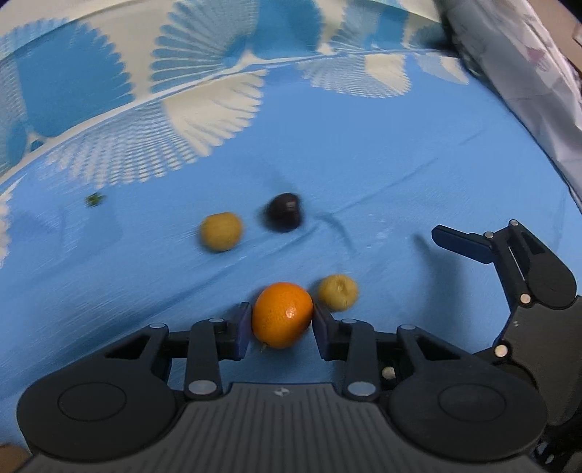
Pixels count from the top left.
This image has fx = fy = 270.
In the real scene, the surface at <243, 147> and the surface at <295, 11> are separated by 254 millimetres, point to point.
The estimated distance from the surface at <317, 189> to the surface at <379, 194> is 57 millimetres.
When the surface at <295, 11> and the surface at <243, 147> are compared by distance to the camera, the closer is the surface at <243, 147>.
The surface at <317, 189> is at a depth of 216 millimetres.
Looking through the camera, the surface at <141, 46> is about 210 millimetres away.
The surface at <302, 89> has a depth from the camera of 290 millimetres.
